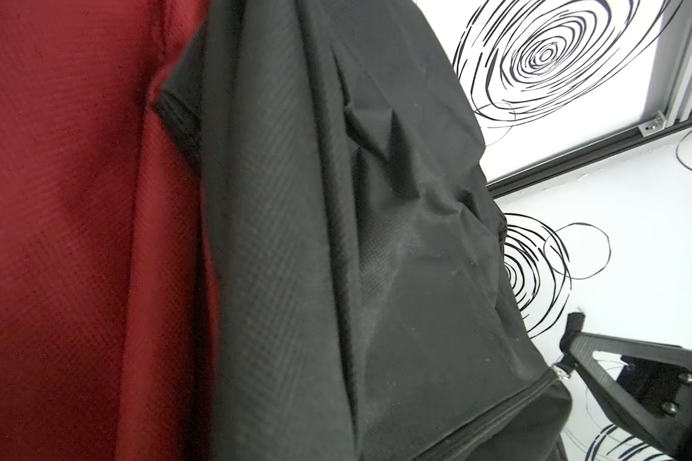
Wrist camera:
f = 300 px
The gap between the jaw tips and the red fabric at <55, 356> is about 7.3 cm.
